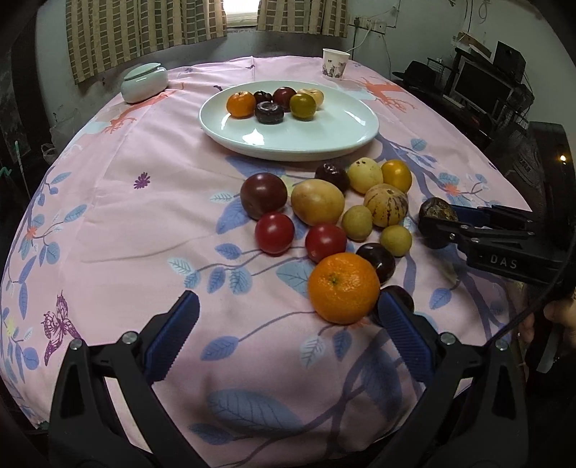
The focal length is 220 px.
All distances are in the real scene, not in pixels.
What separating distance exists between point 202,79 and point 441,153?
0.58m

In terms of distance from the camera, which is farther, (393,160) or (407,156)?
(407,156)

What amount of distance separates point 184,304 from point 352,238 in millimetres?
135

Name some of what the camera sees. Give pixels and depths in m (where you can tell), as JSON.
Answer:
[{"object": "white plate", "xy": [288, 139], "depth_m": 0.267}, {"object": "blown-out window", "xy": [242, 11]}]

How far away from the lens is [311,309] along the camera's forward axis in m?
0.15

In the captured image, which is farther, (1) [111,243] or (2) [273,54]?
(2) [273,54]

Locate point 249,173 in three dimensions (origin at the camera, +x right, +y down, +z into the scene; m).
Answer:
(-0.041, -0.059, 0.228)

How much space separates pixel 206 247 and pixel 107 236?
11.8 cm

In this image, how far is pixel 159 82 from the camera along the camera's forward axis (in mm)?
407

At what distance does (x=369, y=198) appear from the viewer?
184 millimetres

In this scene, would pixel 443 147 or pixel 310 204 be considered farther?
pixel 443 147

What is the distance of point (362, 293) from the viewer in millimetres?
121

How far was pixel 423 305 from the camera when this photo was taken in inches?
5.54

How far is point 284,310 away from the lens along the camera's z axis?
5.68 inches

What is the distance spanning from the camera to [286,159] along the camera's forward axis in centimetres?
22.1

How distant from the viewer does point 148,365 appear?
5.6cm

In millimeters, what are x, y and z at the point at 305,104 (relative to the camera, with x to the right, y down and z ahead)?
(24, -178, 281)

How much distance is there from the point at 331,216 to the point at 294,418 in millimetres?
143
